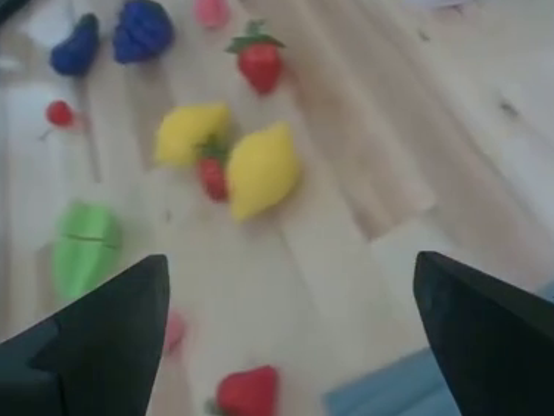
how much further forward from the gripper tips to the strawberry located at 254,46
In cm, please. Roughly 26.1 centimetres
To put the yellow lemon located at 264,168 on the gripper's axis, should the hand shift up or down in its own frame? Down
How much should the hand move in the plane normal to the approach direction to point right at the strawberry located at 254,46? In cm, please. Left: 0.7 centimetres, up: 3.0 centimetres
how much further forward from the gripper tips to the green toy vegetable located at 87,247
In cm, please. Roughly 21.4 centimetres
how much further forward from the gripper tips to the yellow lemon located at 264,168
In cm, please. Roughly 17.6 centimetres
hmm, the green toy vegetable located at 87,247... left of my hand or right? Left
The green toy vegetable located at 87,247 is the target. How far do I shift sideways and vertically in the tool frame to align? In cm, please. Left: 12.7 centimetres, down: 10.6 centimetres
